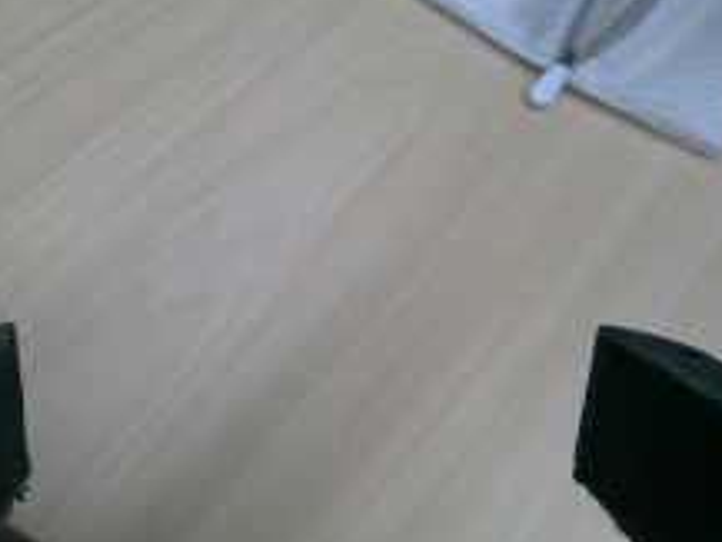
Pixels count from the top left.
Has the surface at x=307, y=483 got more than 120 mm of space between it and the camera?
Yes
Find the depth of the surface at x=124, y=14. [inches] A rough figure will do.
It's roughly 12 in from the lens.
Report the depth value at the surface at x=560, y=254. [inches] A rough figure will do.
About 11 in from the camera.
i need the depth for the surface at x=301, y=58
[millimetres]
Depth: 310 mm.
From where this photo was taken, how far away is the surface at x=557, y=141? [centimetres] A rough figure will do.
About 31 cm.
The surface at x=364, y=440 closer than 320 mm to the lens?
Yes
